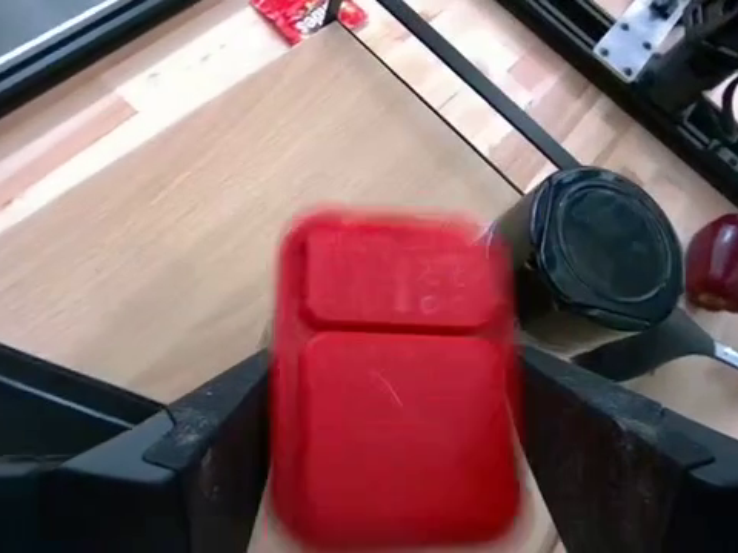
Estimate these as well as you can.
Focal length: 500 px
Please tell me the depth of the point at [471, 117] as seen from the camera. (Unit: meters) 0.463 meters
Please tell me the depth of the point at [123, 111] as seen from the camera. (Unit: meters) 0.365 meters
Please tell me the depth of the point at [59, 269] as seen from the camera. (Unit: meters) 0.178 meters
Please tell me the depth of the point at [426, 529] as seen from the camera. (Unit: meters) 0.080 meters
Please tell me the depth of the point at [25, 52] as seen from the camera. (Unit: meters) 0.345 meters
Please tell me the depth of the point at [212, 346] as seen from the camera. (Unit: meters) 0.186 meters
